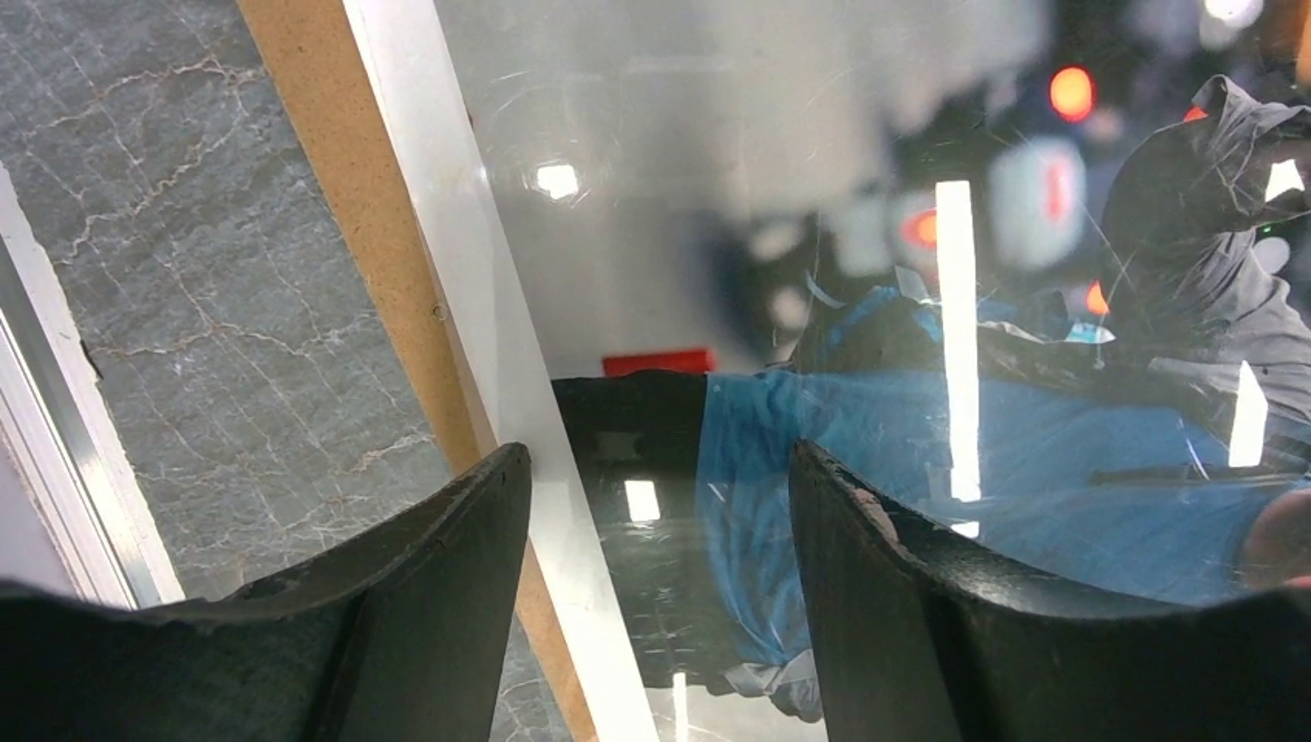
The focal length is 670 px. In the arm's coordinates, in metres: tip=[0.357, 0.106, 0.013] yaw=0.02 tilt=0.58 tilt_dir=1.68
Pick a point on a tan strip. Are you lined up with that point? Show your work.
Tan strip: pixel (357, 158)
Where the gripper would land: (657, 454)
Error right in the image ≈ -0.058 m
Error up in the image ≈ 0.063 m
Image right, in the arm's axes = (cos(yaw), sin(yaw)) = (cos(0.02), sin(0.02)) = (1.000, 0.020)
Image up, in the arm's axes = (-sin(yaw), cos(yaw)) = (-0.020, 1.000)
Move = error right × image right + error up × image up = -0.058 × (1.000, 0.020) + 0.063 × (-0.020, 1.000) = (-0.059, 0.062) m
New position = tip + move = (0.357, 0.106) + (-0.059, 0.062) = (0.298, 0.168) m
Distance to move = √((-0.059)² + 0.062²) = 0.086 m
Lined up (within 0.02 m)? 0.086 ≥ 0.02, so no
